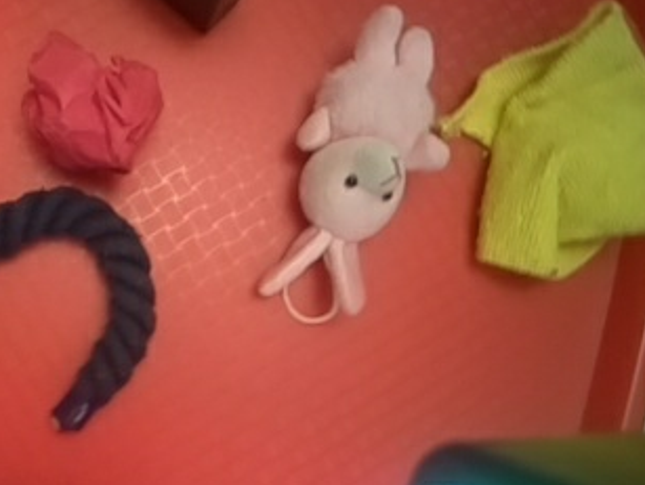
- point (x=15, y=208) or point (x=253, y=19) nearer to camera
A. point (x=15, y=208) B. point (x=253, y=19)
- A
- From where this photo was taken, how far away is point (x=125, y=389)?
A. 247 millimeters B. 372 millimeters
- A
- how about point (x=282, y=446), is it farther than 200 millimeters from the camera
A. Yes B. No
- A
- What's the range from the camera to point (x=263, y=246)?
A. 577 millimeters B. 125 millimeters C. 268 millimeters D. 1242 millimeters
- C
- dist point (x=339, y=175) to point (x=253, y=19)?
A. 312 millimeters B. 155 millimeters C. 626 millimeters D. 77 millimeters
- D
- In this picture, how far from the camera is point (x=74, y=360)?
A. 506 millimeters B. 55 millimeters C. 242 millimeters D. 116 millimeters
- C
